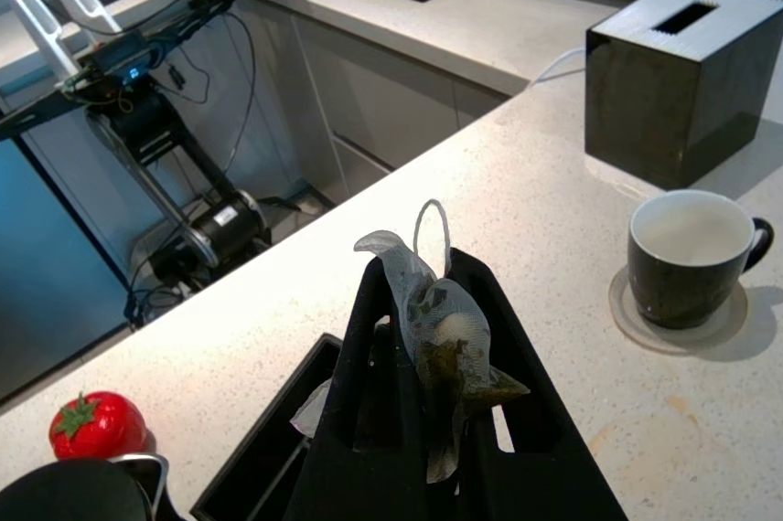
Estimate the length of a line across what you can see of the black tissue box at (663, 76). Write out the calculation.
True size ≈ 18.6 cm
Edge pixels: (586, 55), (763, 105)
Size in the image = √((763 − 586)² + (105 − 55)²) = 184 px
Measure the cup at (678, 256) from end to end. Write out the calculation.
True size ≈ 11.0 cm
Edge pixels: (636, 305), (729, 199)
Size in the image = √((729 − 636)² + (305 − 199)²) = 141 px
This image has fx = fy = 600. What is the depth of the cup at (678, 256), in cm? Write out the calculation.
Depth = focal length × true size / size in the image = 600 × 11.0 / 141 = 46.8 cm
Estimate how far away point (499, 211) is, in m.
0.661
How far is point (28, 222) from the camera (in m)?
1.552
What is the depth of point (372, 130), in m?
1.346
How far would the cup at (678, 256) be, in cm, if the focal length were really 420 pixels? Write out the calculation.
Depth = focal length × true size / size in the image = 420 × 11.0 / 141 = 32.8 cm
